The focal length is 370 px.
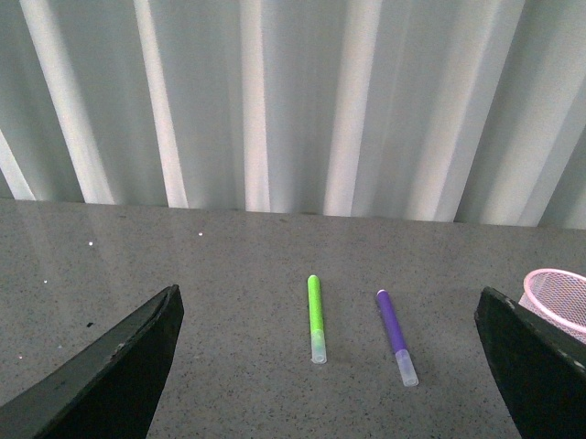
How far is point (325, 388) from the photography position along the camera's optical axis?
14.50 inches

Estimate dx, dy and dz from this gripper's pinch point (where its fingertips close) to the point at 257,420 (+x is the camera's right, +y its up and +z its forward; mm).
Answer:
(-41, -160, 234)

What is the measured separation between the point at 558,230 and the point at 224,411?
66.6 centimetres

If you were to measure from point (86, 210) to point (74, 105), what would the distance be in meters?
0.184

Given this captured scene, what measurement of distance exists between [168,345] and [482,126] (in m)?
0.630

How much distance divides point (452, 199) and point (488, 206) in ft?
0.267

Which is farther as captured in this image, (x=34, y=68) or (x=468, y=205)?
(x=468, y=205)

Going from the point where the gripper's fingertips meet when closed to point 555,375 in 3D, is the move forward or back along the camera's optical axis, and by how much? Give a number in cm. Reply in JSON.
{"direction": "back", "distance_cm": 2.9}

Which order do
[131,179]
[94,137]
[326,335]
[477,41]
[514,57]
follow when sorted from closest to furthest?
[326,335]
[477,41]
[514,57]
[94,137]
[131,179]

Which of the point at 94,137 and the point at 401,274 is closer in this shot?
the point at 401,274

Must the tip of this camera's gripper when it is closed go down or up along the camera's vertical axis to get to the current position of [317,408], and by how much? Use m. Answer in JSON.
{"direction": "down", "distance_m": 0.155}

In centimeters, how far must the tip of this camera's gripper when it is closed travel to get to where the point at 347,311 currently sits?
37.8

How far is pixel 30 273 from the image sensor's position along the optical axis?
50.2cm

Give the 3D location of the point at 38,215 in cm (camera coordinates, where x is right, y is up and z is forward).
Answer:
(-44.6, 1.7, 63.5)

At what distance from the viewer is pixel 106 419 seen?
0.219 feet

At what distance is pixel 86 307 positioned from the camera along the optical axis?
0.450m

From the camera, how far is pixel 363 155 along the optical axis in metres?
0.610

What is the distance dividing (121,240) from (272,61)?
0.361 meters

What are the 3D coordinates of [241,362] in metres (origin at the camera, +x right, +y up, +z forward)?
(-0.055, -0.148, 0.391)

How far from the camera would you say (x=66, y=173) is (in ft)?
2.248

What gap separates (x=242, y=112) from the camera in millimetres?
587

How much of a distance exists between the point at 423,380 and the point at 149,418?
36.2 centimetres

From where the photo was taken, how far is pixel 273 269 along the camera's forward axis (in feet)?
1.742

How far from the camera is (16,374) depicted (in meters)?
0.367

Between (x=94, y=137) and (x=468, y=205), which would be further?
(x=468, y=205)

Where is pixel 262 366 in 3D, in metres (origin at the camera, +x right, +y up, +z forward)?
(-0.032, -0.151, 0.388)

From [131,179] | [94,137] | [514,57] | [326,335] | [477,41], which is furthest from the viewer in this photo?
[131,179]
